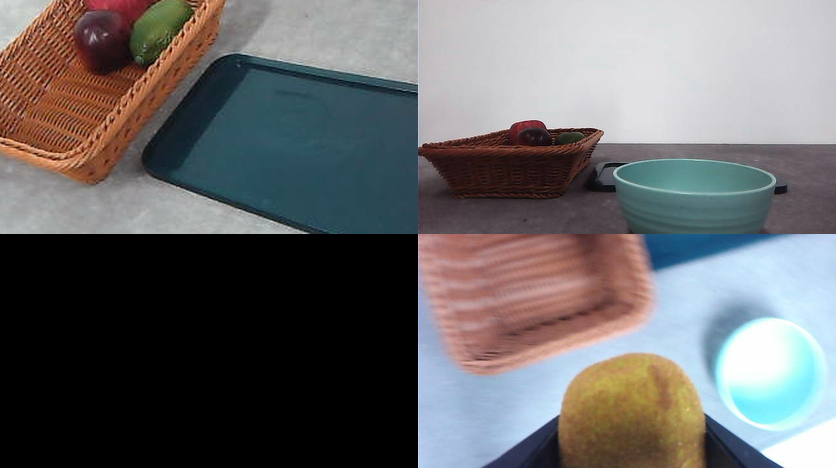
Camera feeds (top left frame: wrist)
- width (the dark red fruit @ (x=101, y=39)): 0.05 meters.
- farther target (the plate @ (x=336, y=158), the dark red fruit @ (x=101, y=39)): The dark red fruit.
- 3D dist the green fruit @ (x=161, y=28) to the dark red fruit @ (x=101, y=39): 0.06 meters.
